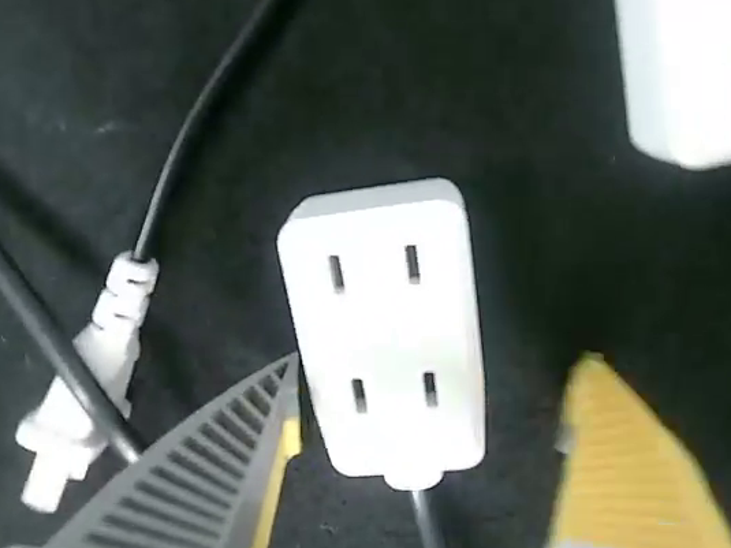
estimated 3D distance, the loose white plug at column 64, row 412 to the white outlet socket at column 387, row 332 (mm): 61
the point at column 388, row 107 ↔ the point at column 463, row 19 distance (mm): 18
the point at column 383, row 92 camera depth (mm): 106
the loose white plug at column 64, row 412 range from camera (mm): 111
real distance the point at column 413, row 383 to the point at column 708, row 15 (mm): 67
